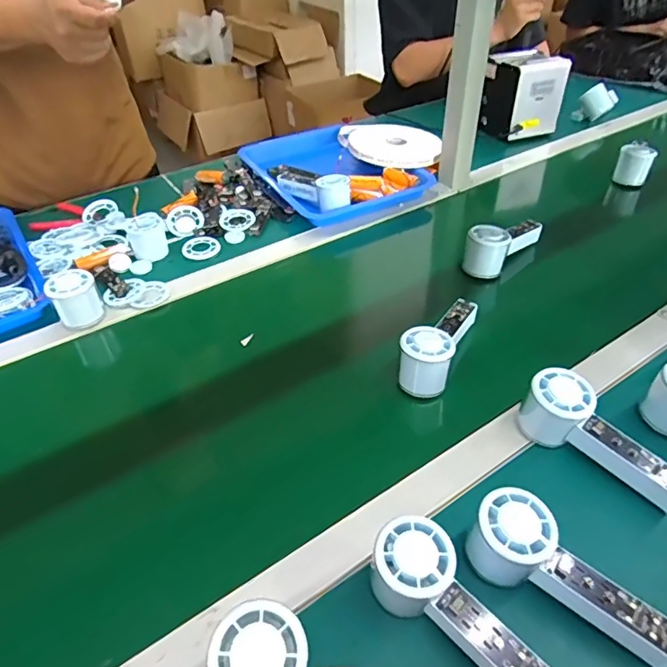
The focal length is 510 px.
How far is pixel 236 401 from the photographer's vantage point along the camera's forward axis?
129.6cm

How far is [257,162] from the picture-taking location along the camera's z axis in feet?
3.221

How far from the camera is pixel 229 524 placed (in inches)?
49.70

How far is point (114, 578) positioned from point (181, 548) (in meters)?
0.153

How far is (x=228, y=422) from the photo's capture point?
4.258 feet

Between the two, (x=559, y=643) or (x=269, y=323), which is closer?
(x=559, y=643)

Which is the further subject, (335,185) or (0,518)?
(0,518)

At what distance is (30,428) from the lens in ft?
3.800

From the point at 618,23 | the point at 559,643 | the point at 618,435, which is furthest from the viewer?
the point at 618,23

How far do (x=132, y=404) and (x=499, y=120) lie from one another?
41.03 inches

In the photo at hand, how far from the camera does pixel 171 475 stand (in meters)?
1.235

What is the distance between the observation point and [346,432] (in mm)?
1307

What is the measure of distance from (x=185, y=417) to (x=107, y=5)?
2.902 feet

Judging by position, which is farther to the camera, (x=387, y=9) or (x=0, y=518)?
(x=387, y=9)

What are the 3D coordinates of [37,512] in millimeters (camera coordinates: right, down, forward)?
(-667, 404, 1145)

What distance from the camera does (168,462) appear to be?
1.235 metres

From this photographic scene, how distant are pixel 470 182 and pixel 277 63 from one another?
1918 mm

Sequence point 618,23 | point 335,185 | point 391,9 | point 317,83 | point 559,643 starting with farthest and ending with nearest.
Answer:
1. point 317,83
2. point 618,23
3. point 391,9
4. point 335,185
5. point 559,643

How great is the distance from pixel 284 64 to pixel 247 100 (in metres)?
0.297

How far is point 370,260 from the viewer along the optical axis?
3.514 feet

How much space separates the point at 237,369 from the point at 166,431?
0.229 meters

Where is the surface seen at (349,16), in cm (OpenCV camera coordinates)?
(8.1, -157.9, 252.5)

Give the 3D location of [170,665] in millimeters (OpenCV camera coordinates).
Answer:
(-119, 241, 369)
